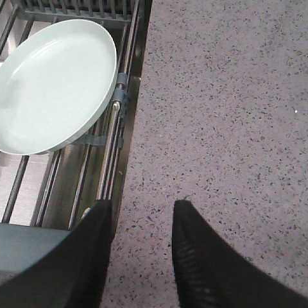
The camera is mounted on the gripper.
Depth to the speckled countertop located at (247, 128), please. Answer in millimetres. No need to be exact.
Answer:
315
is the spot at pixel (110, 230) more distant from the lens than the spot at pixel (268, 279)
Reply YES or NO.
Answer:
YES.
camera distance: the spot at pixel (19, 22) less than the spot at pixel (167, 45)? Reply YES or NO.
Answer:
NO.
